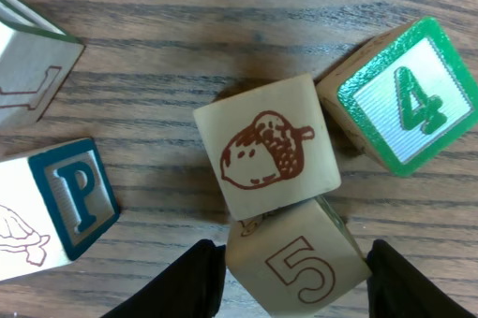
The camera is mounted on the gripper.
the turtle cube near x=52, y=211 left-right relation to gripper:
left
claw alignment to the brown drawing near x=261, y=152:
left: 0.5 centimetres and up: 3.9 centimetres
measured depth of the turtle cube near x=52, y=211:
7.6 centimetres
